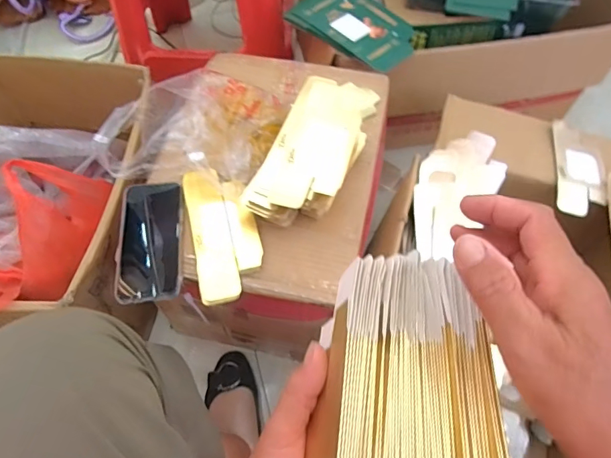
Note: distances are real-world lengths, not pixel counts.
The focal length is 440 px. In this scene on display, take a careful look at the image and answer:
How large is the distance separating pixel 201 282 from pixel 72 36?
1.05 metres

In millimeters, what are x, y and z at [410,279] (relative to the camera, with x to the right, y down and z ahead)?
(68, 33, 284)

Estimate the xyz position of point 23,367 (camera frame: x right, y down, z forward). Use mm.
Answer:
(-207, 101, 324)

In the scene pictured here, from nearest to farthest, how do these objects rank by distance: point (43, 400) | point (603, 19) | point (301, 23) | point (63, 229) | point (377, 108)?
point (43, 400) → point (63, 229) → point (377, 108) → point (301, 23) → point (603, 19)

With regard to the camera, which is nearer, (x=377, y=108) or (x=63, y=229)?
(x=63, y=229)

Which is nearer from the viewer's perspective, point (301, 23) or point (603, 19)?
point (301, 23)

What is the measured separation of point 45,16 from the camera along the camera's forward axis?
1.19 metres

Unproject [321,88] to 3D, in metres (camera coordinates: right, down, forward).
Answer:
(0.023, -0.192, 0.594)

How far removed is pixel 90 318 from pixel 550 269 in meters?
0.34

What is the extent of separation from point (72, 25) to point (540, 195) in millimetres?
1247

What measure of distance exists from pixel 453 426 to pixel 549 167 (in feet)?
1.88

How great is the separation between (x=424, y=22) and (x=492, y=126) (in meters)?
0.24

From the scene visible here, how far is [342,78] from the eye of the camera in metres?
0.73

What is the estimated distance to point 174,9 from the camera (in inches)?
46.07

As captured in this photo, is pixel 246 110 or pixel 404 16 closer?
pixel 246 110

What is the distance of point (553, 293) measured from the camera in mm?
226

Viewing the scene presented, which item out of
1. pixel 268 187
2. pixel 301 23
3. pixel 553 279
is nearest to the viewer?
pixel 553 279

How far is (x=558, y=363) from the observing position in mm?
212

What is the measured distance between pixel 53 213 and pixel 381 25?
61.2 centimetres

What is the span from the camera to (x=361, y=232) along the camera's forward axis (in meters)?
0.58

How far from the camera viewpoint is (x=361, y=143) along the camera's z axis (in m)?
0.61

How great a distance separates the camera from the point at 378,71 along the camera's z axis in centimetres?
73.4

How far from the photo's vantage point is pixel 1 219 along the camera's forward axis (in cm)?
71.0
